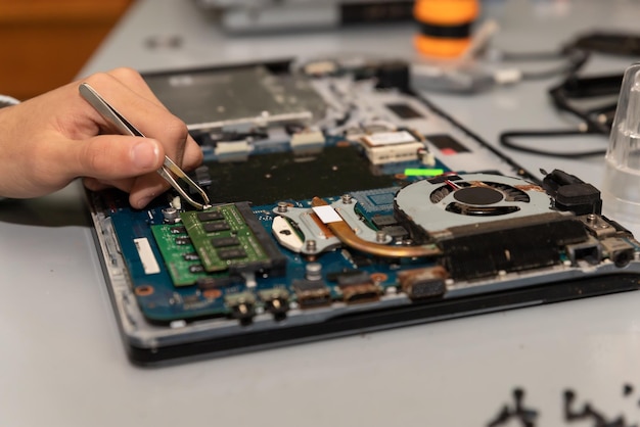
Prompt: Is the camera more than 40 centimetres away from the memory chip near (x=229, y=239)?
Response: yes

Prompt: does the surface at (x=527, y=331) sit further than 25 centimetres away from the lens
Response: yes

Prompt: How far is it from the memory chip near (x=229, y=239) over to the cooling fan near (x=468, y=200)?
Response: 10.9 centimetres

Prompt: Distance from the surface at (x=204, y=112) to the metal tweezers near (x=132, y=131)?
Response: 12.2 centimetres

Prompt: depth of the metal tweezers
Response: 59.7 centimetres

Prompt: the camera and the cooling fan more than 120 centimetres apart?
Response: no

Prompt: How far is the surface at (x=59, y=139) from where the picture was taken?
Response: 59.7 centimetres

